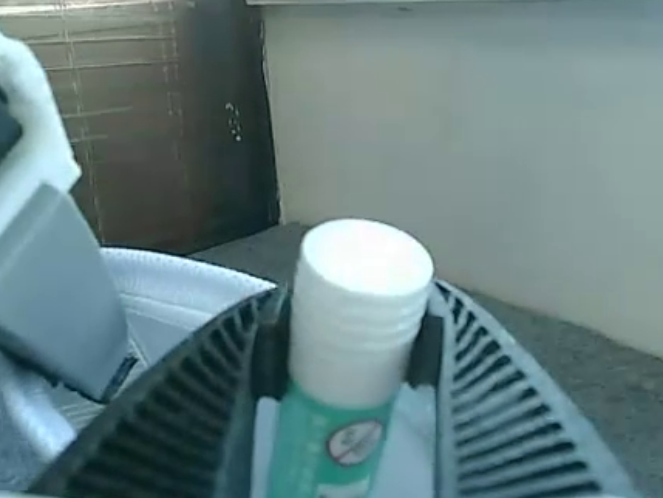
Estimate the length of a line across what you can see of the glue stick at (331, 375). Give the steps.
Physical size ~ 1.9 cm
Edge pixels: (289, 368), (399, 386)
Size in the image = sqrt((399 - 289)**2 + (386 - 368)**2) = 111 px
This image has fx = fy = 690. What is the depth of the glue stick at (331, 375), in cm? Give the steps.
Depth = focal length * physical size / size in the image = 690 * 1.9 / 111 = 11.8 cm
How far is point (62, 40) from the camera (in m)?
0.593
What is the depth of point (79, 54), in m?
0.603
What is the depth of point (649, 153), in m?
0.452
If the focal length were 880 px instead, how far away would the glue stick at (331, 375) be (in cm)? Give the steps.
Depth = focal length * physical size / size in the image = 880 * 1.9 / 111 = 15.1 cm
